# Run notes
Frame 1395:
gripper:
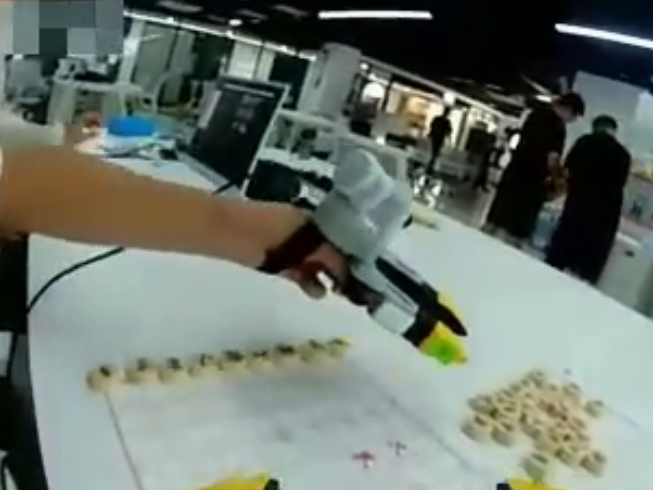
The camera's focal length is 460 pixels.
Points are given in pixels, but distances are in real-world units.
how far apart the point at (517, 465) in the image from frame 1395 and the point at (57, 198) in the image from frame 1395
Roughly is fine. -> 0.5 metres.
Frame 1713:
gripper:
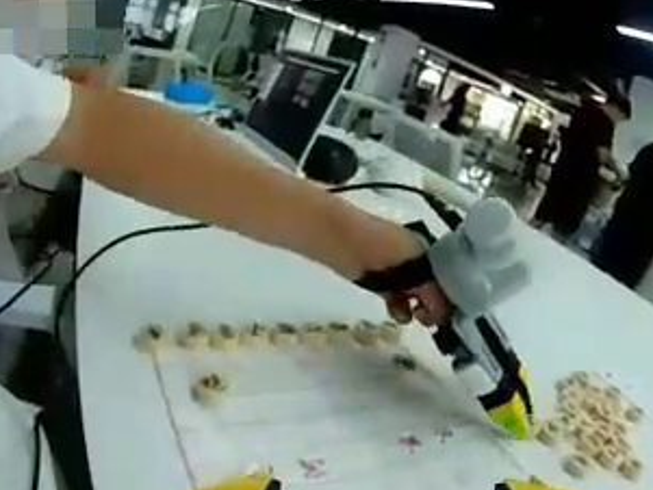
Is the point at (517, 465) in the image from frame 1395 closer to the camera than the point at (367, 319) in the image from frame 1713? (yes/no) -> Yes.
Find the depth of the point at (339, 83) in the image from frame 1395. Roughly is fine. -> 5.3 metres.
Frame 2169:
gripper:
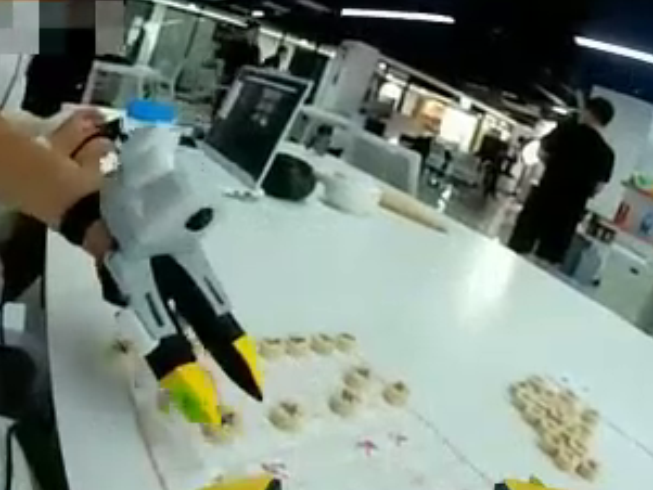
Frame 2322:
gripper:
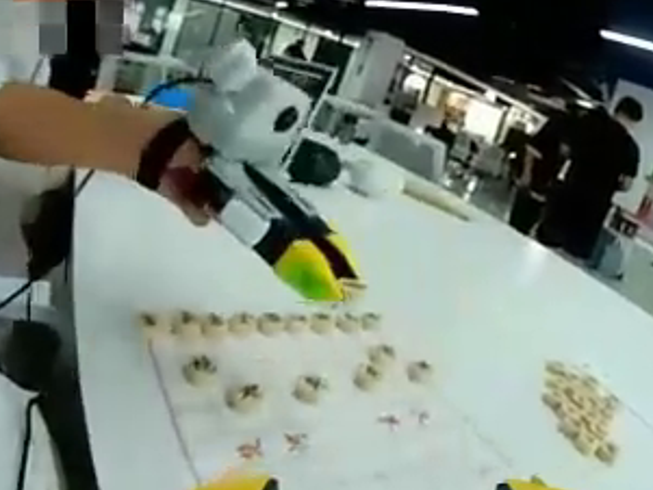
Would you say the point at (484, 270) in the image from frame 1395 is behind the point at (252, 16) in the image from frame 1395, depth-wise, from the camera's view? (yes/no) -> No.
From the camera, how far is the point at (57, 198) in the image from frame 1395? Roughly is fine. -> 0.3 metres.
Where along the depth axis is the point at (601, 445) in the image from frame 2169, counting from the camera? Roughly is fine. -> 0.4 metres.
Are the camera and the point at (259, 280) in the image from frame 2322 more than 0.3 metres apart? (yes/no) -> Yes.
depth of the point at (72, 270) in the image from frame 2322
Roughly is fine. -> 0.4 metres.
